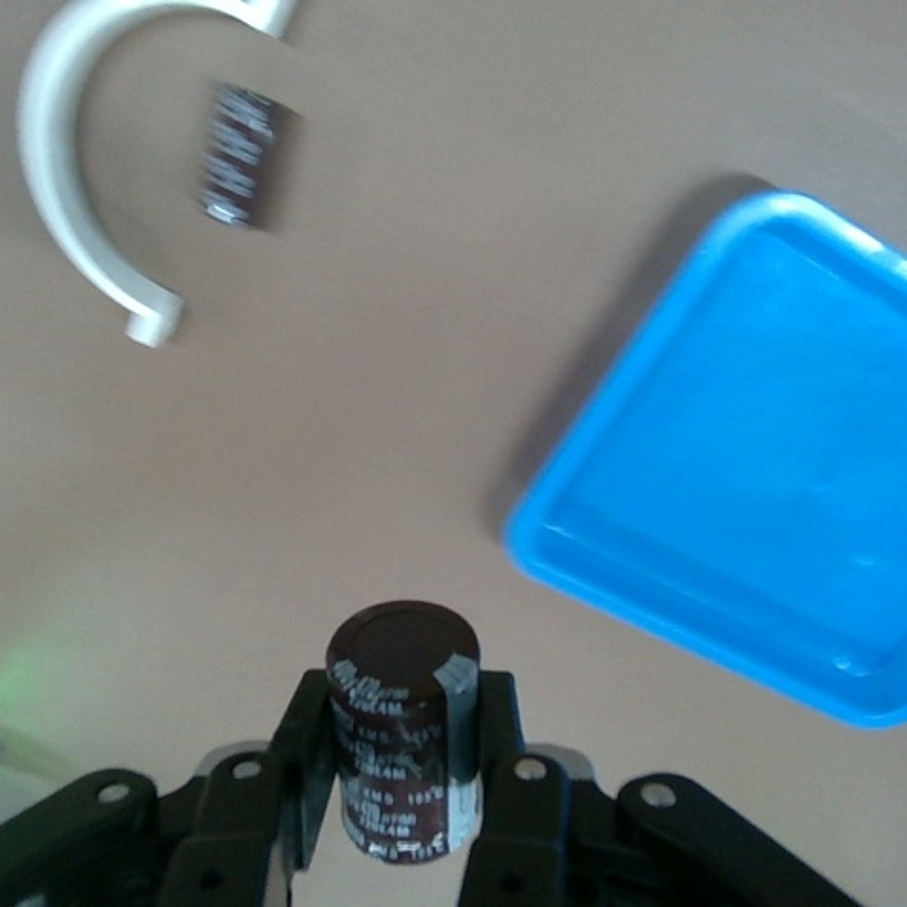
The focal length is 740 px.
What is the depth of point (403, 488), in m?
0.474
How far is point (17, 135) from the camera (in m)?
0.381
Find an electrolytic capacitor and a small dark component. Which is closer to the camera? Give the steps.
Electrolytic capacitor: pixel (399, 758), depth ~ 13.3 cm
Small dark component: pixel (244, 157), depth ~ 35.5 cm
Depths: 13.3 < 35.5
Answer: electrolytic capacitor
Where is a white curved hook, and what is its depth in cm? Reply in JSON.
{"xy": [50, 159], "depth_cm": 37.0}
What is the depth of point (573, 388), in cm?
43.4
